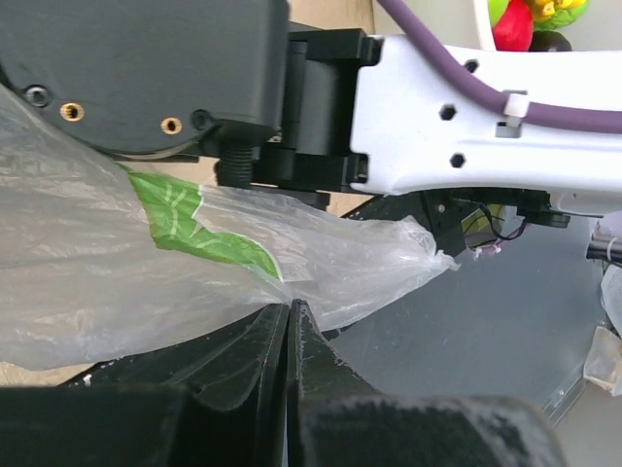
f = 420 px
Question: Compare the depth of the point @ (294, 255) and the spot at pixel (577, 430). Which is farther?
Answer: the spot at pixel (577, 430)

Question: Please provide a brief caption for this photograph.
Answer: Robot gripper holding translucent plastic

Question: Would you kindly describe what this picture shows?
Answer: A black gripper pinches a crumpled sheet of translucent plastic with a green printed patch, beside a white and black robotic arm and above a grey surface.

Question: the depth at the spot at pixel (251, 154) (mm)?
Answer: around 155mm

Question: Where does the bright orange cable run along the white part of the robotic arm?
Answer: The cable is purple, not orange.

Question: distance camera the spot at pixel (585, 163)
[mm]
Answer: around 136mm

